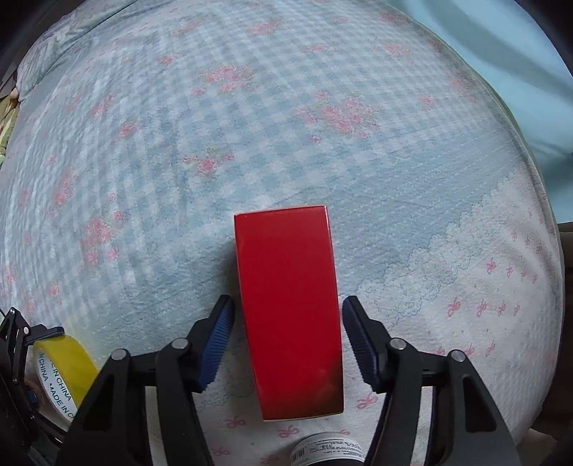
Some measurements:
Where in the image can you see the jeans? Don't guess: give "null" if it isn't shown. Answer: null
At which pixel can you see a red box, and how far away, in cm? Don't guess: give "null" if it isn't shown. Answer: (288, 308), 9.0 cm
